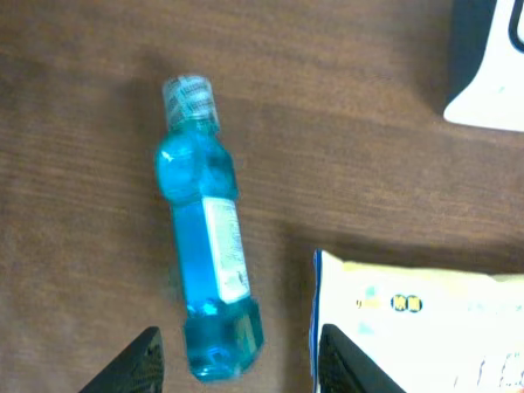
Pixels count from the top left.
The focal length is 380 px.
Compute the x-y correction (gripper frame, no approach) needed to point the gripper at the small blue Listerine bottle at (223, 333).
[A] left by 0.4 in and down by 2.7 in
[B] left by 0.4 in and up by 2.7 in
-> A
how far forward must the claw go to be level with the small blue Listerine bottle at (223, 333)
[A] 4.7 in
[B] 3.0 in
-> B
